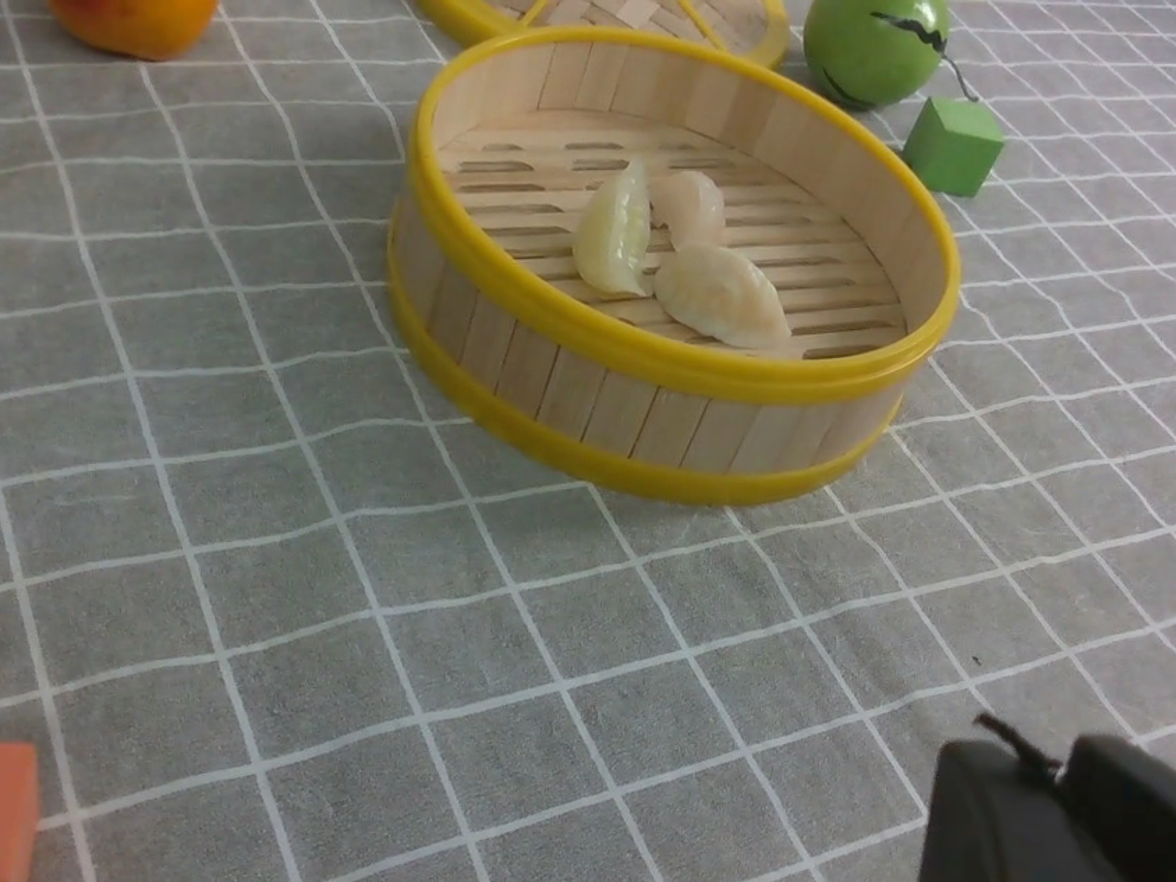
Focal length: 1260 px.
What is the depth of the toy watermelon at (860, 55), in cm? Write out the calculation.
True size ≈ 7.2 cm
Endpoints: (806, 55), (944, 55)
Apparent size = 944 - 806 = 138 px
Distance from the camera = focal length × true size / apparent size = 1260 × 7.2 / 138 = 65.7 cm
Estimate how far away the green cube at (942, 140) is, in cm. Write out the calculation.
True size ≈ 4.6 cm
Endpoints: (914, 126), (992, 165)
Apparent size = √((992 - 914)² + (165 - 126)²) = 87 px
Distance from the camera = focal length × true size / apparent size = 1260 × 4.6 / 87 = 66.6 cm
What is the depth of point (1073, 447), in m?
0.576
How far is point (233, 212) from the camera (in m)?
0.509
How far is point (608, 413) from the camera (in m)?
0.439
